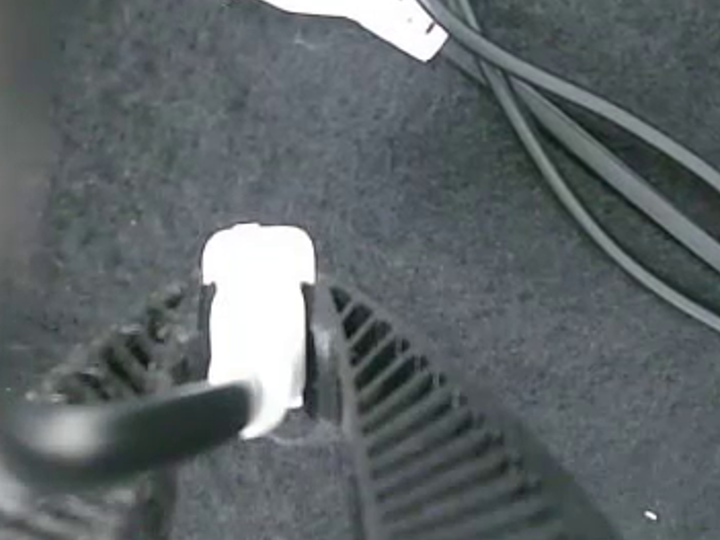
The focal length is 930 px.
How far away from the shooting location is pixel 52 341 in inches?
6.95

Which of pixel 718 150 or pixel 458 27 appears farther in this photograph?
pixel 718 150

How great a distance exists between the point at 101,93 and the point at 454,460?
0.097 metres

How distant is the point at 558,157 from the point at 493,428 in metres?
0.079

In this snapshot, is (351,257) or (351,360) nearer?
(351,360)

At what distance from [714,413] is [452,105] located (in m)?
0.081

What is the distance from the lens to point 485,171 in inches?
6.66

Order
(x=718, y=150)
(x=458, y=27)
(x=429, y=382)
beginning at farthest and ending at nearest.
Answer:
(x=718, y=150) → (x=458, y=27) → (x=429, y=382)

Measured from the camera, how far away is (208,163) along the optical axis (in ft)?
0.544

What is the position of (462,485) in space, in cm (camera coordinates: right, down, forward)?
(1.0, 2.1, 9.5)

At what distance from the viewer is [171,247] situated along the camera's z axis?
0.171 metres

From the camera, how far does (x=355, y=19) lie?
15.4 cm

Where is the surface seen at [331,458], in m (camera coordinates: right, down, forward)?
(-0.006, 0.037, 0.187)

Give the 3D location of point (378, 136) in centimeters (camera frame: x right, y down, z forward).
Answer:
(0.3, -2.4, 16.6)

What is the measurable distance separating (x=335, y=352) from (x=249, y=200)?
58 millimetres

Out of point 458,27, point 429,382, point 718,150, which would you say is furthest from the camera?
point 718,150

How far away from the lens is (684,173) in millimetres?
171

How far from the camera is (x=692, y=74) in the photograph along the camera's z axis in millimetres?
165

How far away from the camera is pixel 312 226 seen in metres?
0.171

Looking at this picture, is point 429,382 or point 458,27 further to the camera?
point 458,27

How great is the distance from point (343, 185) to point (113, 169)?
0.137 feet

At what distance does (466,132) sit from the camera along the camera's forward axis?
0.546 ft

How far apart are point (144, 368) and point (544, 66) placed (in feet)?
0.299
